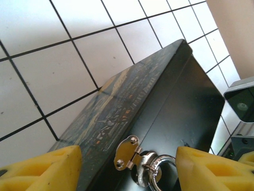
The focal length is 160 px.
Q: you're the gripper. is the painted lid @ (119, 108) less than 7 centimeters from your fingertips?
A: Yes
